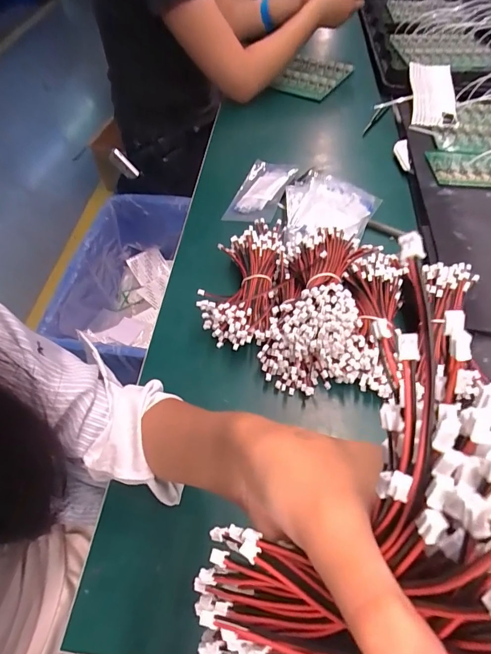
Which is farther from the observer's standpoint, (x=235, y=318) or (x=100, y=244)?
(x=100, y=244)

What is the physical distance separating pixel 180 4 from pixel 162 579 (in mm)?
790

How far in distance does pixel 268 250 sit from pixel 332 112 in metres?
0.401

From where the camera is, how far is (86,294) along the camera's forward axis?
0.761 metres

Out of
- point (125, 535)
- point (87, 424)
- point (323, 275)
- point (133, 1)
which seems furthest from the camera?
point (133, 1)

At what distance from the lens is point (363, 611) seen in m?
0.100

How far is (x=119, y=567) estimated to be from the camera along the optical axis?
1.120 ft

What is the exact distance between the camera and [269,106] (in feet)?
2.397

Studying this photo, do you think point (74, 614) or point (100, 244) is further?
point (100, 244)

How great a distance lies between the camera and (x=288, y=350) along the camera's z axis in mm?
417

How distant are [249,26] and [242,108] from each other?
0.360 meters

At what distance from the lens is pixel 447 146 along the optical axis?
0.642m

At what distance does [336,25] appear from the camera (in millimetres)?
763

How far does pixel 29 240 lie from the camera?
1.751 meters

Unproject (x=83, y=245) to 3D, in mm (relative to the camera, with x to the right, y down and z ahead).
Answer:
(-318, -161, 755)

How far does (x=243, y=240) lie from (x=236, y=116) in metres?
0.409

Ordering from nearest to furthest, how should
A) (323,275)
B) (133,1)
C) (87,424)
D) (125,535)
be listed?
1. (87,424)
2. (125,535)
3. (323,275)
4. (133,1)

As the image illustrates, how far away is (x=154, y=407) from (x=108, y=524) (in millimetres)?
139

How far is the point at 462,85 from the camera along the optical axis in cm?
71.4

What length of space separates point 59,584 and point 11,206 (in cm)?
185.0

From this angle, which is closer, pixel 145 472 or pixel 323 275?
pixel 145 472

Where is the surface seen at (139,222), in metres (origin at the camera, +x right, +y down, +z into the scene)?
(-0.239, -0.236, 0.870)

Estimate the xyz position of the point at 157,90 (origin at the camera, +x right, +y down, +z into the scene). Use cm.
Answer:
(-17.4, -46.9, 76.4)
